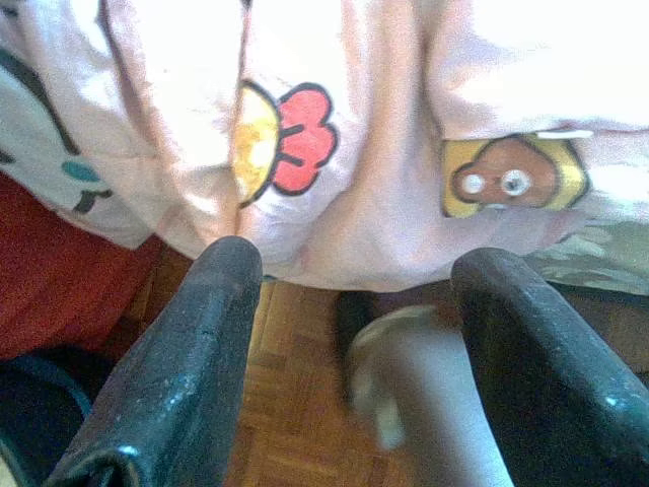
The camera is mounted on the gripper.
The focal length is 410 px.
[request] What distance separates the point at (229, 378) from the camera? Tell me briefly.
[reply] The depth is 70 mm.
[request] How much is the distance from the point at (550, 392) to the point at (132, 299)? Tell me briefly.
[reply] Best guess: 668 mm.
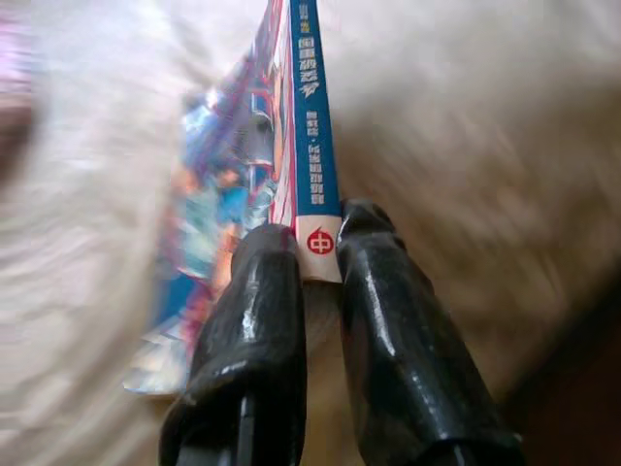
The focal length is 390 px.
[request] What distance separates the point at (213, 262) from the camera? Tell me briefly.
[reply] The depth is 189 mm.
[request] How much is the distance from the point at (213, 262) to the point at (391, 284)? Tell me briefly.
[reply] Best guess: 138 mm.
